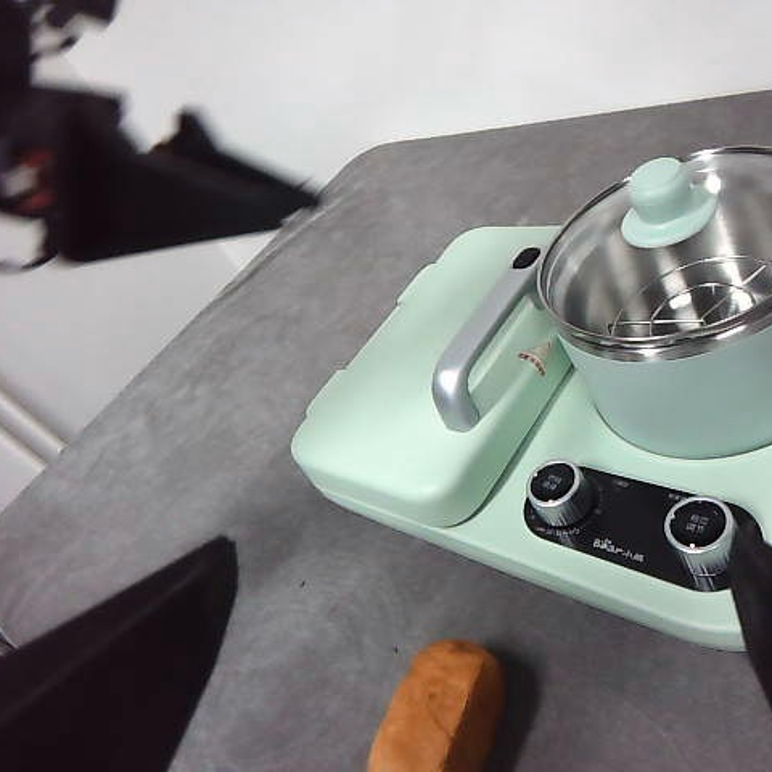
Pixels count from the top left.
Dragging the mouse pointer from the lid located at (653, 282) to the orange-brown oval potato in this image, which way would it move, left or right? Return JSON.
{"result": "left"}
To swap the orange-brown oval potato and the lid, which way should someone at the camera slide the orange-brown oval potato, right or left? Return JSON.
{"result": "right"}
